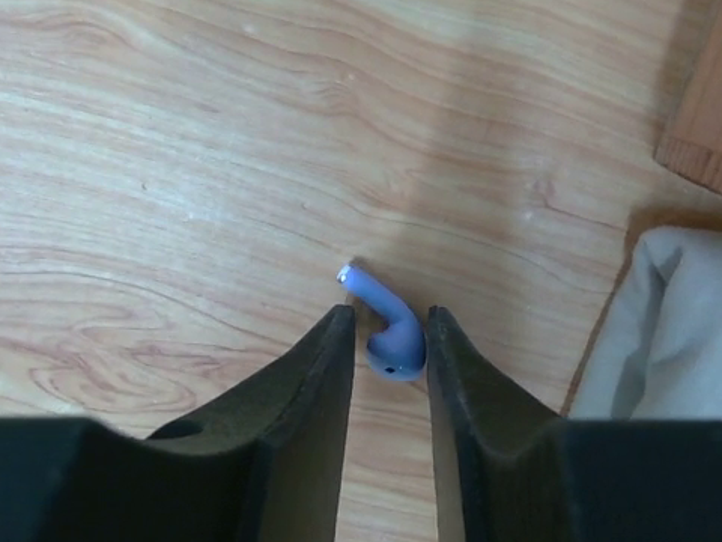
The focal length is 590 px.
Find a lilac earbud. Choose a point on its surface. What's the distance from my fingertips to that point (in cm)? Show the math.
Where the fingertips would meet: at (389, 321), depth: about 14.9 cm
Lilac earbud: at (394, 350), depth: about 14.7 cm
Forward = object depth - fingertip depth = 14.7 - 14.9 = -0.2 cm
Right of the fingertips: about 0.1 cm
Down from the fingertips: about 0.7 cm
Total distance = sqrt(forward^2 + right^2 + down^2) = sqrt((-0.2)^2 + 0.1^2 + 0.7^2) = 0.7 cm
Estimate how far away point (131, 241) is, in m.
0.149
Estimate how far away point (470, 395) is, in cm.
8.9
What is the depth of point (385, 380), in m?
0.159
